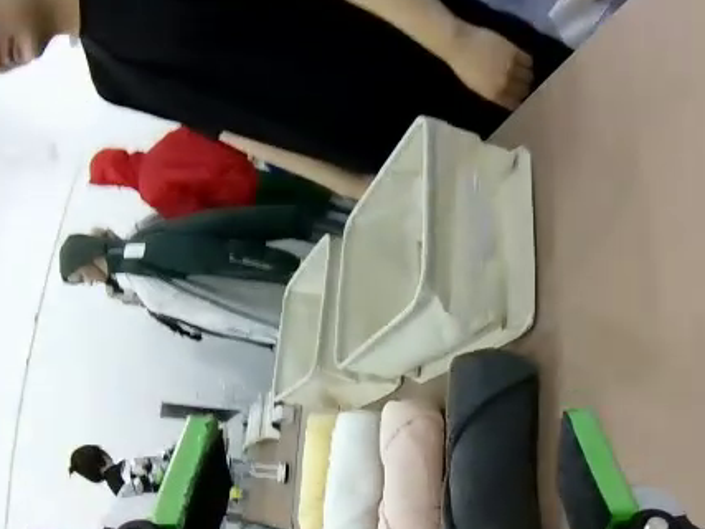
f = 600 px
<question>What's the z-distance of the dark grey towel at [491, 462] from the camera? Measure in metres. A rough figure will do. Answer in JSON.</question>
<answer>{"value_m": 0.5}</answer>
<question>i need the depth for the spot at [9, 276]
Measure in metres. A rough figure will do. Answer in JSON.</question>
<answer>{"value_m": 4.5}</answer>
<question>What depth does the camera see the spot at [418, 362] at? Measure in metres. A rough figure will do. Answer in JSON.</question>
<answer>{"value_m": 0.7}</answer>
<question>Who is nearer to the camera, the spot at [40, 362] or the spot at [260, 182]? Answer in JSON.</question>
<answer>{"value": "spot at [260, 182]"}</answer>
